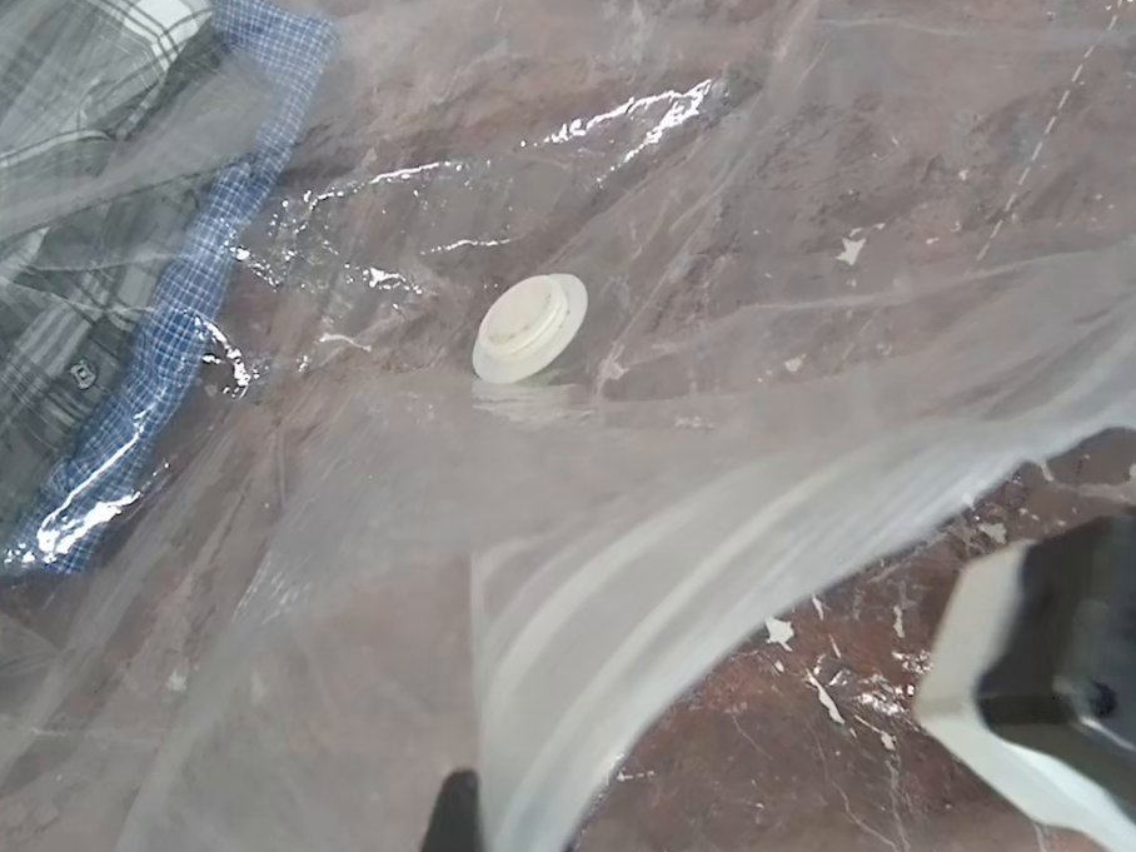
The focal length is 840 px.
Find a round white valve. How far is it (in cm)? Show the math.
Location: (531, 320)
Edge pixels: (478, 376), (577, 277)
Size in pixels = sqrt((577 - 478)^2 + (376 - 277)^2) = 140 px
True size ≈ 5.8 cm
Depth = focal length * true size / size in pixels = 840 * 5.8 / 140 = 34.8 cm
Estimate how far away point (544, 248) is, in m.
0.370
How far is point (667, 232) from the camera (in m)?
0.357
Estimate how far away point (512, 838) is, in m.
0.082
